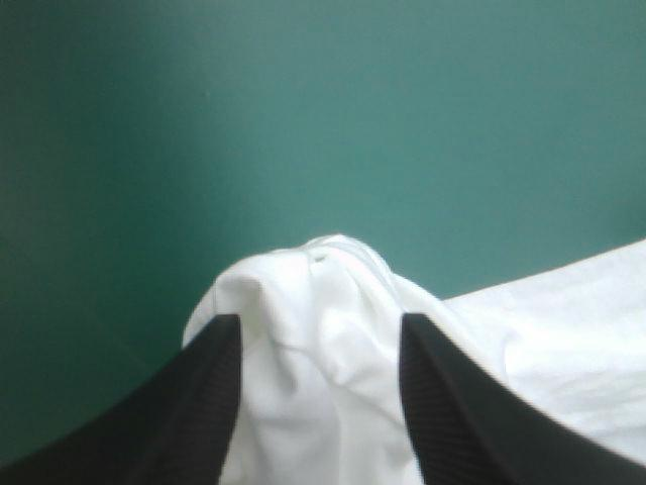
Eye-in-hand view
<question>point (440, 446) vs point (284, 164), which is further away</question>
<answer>Point (284, 164).</answer>
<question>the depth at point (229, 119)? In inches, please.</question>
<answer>Around 9.5 inches.</answer>
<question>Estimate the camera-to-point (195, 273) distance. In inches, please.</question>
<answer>Around 8.8 inches.</answer>
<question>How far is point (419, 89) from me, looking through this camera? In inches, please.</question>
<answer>Around 9.8 inches.</answer>
